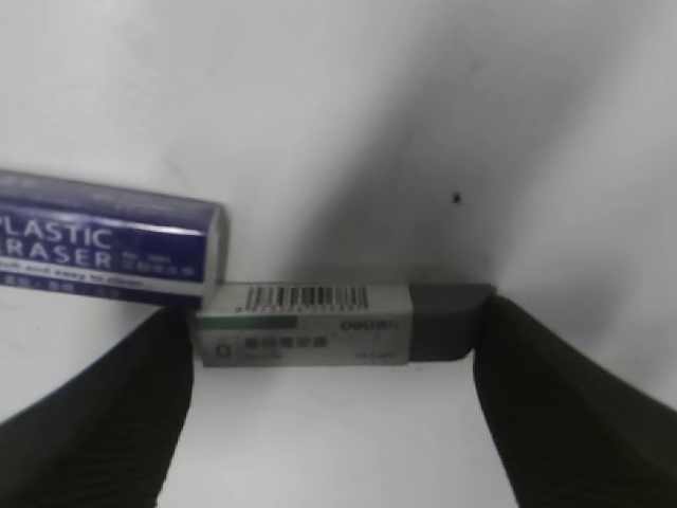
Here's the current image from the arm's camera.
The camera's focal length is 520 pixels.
Put a dot at the midpoint of the grey eraser at (339,323) and the blue sleeve at (107,249): is the grey eraser at (339,323) to the dot's right or left? -> Right.
If this image were displayed mirrored, would the blue sleeve at (107,249) show up on the left or right half? -> Right.
